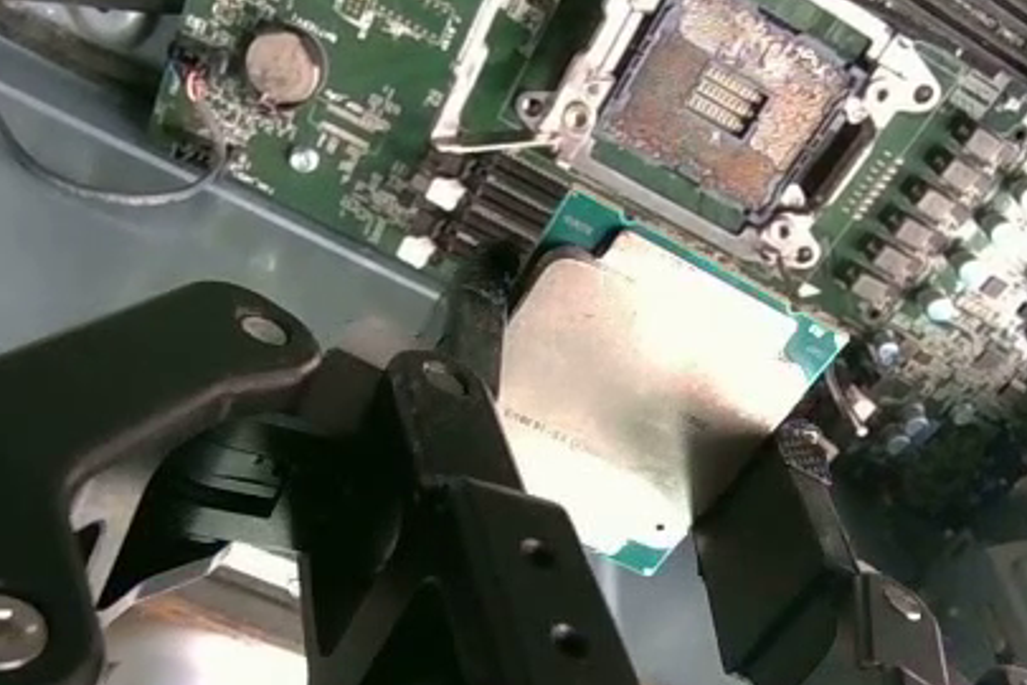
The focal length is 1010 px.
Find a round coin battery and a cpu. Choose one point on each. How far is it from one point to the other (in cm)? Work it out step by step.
Round coin battery: pixel (280, 67), depth: about 27.6 cm
Cpu: pixel (658, 379), depth: about 15.1 cm
Difference in the image plane: about 13.1 cm
Depth difference = 27.6 - 15.1 = 12.5 cm
Distance = sqrt(difference in the image plane^2 + depth difference^2) = sqrt(13.1^2 + 12.5^2) = 18.1 cm
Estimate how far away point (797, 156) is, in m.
0.29
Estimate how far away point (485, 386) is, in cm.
11.9
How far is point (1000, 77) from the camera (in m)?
0.28
